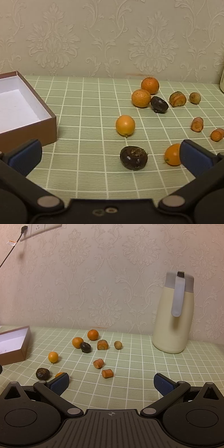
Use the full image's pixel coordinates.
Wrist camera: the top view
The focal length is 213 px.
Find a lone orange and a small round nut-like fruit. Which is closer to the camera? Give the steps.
Lone orange: pixel (125, 125), depth ~ 33.8 cm
Small round nut-like fruit: pixel (195, 98), depth ~ 46.4 cm
Depths: 33.8 < 46.4
Closer to the camera: lone orange
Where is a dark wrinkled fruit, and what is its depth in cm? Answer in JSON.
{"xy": [133, 158], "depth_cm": 27.5}
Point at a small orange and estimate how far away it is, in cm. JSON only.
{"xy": [172, 154], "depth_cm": 28.6}
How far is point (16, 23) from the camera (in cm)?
49.0
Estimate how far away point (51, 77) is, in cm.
52.2
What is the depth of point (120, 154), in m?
0.28
